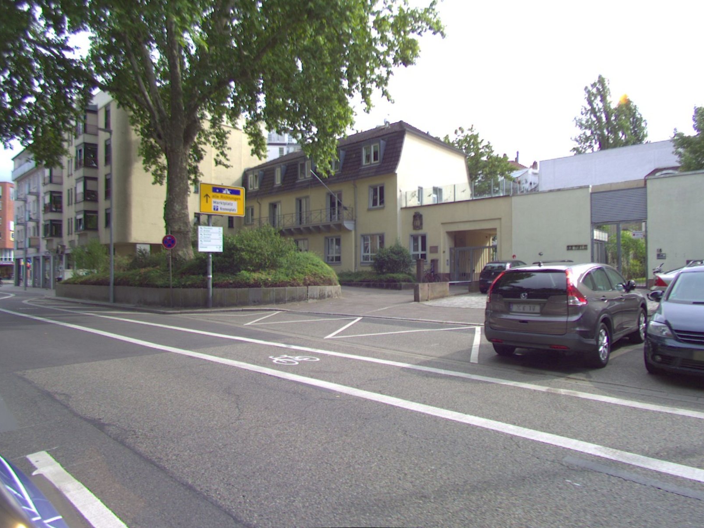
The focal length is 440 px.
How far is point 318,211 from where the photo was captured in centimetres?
3358

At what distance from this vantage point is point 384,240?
29.2 metres

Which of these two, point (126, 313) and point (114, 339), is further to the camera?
point (126, 313)

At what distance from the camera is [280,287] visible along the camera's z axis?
18.8 m

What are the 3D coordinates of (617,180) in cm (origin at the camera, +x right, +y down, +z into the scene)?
(2944, -900, 4768)

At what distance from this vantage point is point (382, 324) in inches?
517

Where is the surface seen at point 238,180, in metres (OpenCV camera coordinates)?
(-10.40, -7.51, 40.72)

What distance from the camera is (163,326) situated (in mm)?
13667

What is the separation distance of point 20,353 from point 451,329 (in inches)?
377

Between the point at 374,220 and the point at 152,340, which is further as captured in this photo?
the point at 374,220

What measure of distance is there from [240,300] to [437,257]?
523 inches

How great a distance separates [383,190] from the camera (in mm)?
32150

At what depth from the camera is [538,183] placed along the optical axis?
5351 centimetres

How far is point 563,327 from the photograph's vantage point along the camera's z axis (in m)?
6.39

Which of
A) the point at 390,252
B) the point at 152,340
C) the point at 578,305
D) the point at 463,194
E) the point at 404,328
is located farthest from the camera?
the point at 463,194

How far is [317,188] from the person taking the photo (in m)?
33.1

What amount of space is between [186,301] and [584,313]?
631 inches

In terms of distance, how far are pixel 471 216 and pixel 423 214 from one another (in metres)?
3.36

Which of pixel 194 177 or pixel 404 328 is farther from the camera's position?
pixel 194 177

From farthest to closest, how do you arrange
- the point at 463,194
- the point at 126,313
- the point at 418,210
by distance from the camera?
the point at 463,194 → the point at 418,210 → the point at 126,313

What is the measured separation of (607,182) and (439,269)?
108 feet

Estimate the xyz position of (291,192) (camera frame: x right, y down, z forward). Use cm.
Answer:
(-478, -557, 3527)

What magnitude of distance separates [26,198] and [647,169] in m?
70.2
